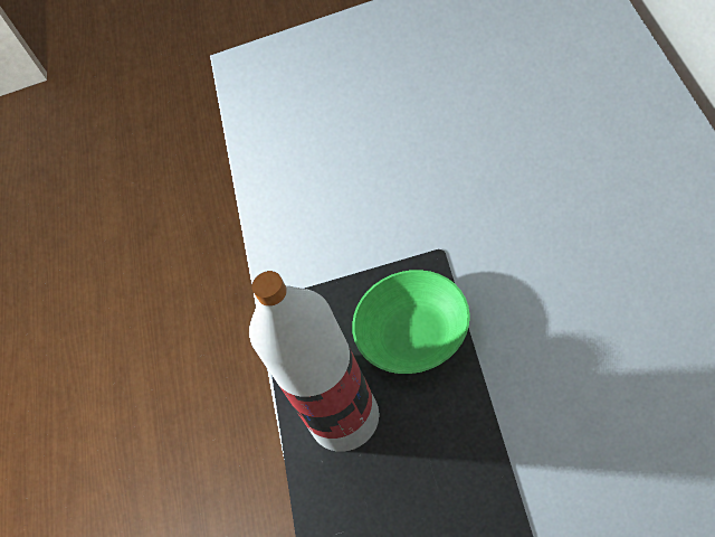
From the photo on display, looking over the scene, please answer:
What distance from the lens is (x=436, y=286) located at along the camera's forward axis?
1137 mm

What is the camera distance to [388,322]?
1.145 m

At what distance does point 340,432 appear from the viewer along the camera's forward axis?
40.14 inches

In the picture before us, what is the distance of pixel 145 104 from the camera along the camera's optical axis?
2.478 metres

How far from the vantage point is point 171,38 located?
2.614 metres

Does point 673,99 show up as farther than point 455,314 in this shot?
Yes

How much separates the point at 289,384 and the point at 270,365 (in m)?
0.039

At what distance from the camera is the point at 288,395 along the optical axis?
0.957 meters

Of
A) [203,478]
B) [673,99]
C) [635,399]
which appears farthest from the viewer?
[203,478]

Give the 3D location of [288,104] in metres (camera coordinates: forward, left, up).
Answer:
(1.418, 0.110, 0.263)

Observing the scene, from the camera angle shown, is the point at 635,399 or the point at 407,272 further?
the point at 407,272

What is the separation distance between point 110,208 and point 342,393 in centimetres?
149.5

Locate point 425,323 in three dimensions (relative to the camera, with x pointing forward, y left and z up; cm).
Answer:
(113.1, -8.7, -7.1)

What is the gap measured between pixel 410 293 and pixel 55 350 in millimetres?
1216

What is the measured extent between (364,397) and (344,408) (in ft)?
0.130

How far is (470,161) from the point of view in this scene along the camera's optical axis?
1269 millimetres

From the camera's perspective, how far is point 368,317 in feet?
3.731

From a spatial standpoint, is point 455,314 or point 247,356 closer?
point 455,314

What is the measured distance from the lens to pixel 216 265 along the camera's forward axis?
210.2 cm

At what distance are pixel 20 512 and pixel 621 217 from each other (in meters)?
1.391

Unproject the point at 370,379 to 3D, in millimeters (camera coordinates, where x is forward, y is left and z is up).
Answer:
(1110, -16, -140)

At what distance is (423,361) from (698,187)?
43.2cm

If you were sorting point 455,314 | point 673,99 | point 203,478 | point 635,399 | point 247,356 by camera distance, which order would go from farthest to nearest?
point 247,356 > point 203,478 > point 673,99 > point 455,314 > point 635,399
